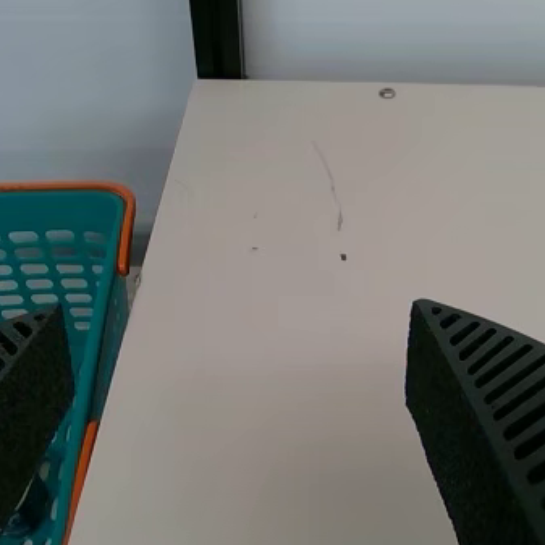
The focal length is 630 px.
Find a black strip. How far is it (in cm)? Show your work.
Location: (215, 2)
Edge pixels: (189, 7), (239, 4)
Apparent size = sqrt((239 - 189)^2 + (7 - 4)^2) = 50 px
Physical size: about 4.1 cm
Depth = focal length * physical size / apparent size = 630 * 4.1 / 50 = 51.7 cm
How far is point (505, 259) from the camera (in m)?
0.41
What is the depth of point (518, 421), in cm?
9.3
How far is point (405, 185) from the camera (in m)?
0.46
